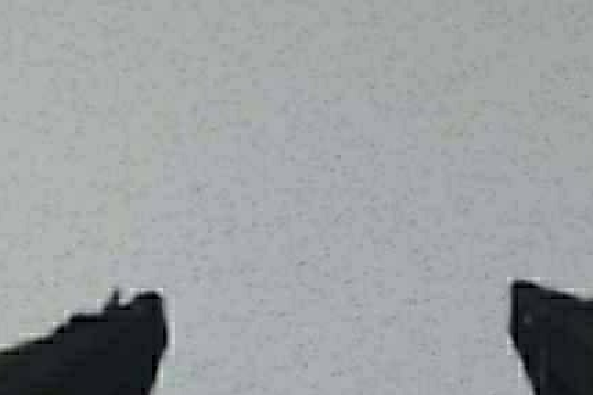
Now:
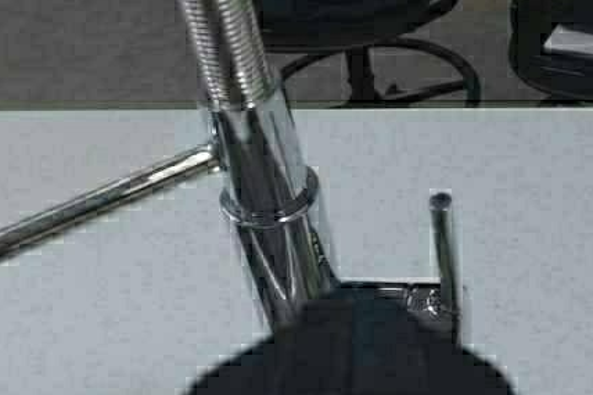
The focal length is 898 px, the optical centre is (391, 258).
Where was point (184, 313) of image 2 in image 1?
out of view
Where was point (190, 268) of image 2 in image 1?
out of view
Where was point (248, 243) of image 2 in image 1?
out of view
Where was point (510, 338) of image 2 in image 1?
[218, 334]
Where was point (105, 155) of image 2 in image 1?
out of view
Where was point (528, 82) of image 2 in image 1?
out of view
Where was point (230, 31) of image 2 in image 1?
out of view
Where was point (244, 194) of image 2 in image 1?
out of view
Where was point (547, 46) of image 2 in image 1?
out of view
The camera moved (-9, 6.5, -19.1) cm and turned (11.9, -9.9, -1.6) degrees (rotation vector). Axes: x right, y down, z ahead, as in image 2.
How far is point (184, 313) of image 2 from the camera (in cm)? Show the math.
Match in image 1: out of view, so can't triangulate
Depth by eye ≈ 64.4 cm
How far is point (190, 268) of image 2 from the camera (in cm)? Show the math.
Match in image 1: out of view, so can't triangulate
Depth by eye ≈ 67.9 cm
